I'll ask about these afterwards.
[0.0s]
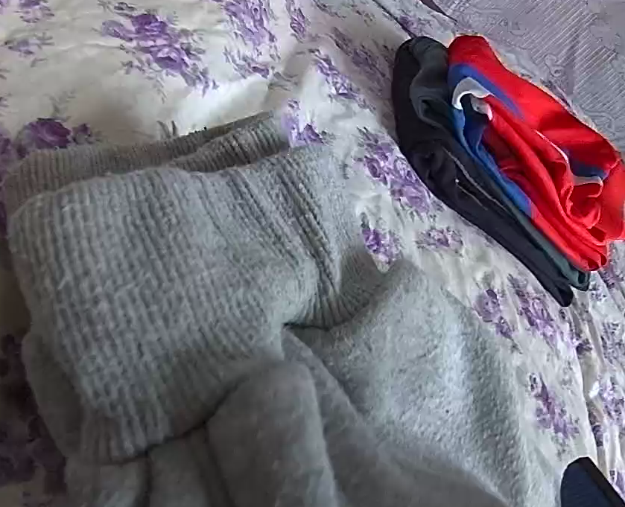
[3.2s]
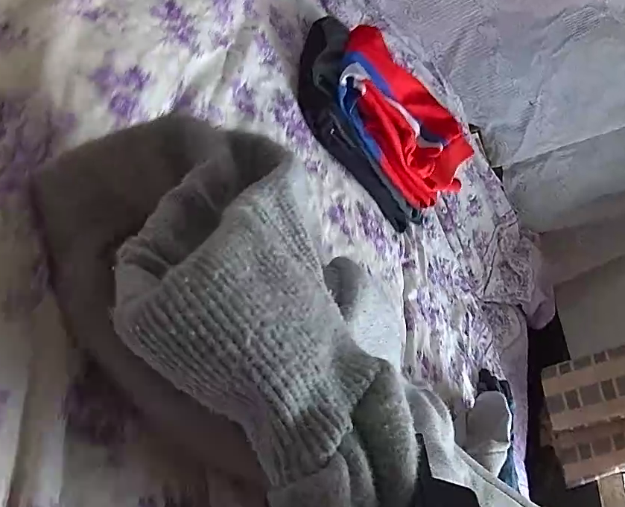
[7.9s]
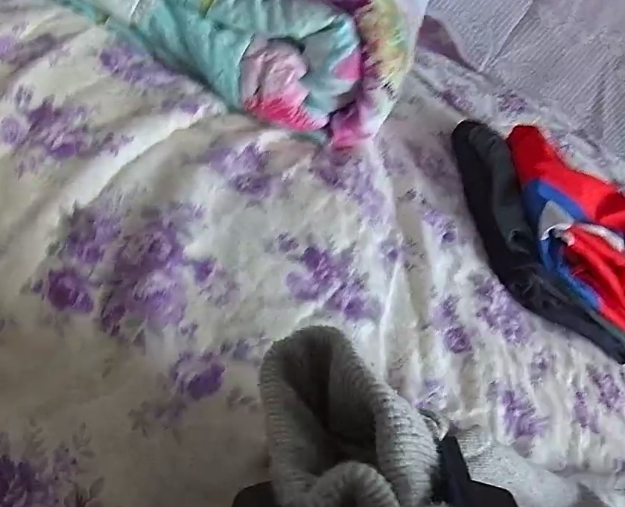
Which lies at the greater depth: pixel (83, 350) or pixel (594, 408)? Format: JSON {"result": "pixel (594, 408)"}
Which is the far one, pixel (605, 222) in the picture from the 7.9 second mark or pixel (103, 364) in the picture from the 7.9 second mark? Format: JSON {"result": "pixel (605, 222) in the picture from the 7.9 second mark"}
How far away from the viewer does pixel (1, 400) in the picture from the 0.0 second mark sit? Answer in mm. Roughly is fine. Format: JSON {"result_mm": 90}
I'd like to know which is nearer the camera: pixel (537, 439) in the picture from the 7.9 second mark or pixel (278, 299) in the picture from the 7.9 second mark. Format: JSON {"result": "pixel (278, 299) in the picture from the 7.9 second mark"}
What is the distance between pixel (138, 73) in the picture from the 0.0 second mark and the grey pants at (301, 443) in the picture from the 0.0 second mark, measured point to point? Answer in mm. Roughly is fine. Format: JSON {"result_mm": 159}
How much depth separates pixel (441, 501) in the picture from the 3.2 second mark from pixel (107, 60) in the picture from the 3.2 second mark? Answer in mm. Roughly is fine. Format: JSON {"result_mm": 148}
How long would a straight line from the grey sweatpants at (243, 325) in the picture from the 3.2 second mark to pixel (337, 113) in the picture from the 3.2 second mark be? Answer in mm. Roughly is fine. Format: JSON {"result_mm": 436}
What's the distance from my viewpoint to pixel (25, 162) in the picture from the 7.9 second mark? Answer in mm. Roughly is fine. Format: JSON {"result_mm": 166}
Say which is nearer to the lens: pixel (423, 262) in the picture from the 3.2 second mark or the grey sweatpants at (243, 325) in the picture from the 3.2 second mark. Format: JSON {"result": "grey sweatpants at (243, 325) in the picture from the 3.2 second mark"}
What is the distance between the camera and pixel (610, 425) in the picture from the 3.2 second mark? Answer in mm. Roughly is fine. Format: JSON {"result_mm": 829}
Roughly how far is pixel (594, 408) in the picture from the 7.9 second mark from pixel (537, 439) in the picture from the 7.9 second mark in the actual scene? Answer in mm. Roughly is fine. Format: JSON {"result_mm": 117}
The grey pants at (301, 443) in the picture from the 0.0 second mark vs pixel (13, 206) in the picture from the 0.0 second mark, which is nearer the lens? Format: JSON {"result": "grey pants at (301, 443) in the picture from the 0.0 second mark"}
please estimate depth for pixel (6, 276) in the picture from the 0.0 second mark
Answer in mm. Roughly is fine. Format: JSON {"result_mm": 99}
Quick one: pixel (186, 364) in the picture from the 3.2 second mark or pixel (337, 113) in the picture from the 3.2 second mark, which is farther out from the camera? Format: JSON {"result": "pixel (337, 113) in the picture from the 3.2 second mark"}
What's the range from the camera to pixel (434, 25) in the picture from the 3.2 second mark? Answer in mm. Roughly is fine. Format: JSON {"result_mm": 755}
